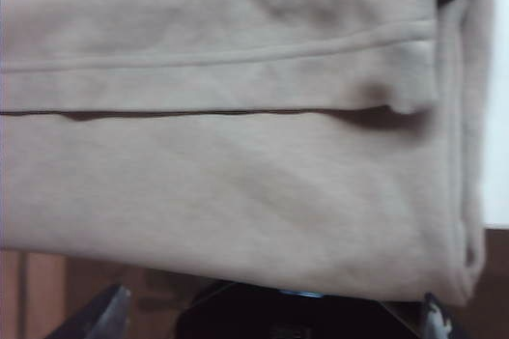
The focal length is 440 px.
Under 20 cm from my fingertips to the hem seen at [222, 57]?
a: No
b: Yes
b
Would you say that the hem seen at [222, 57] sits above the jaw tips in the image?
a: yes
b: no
a
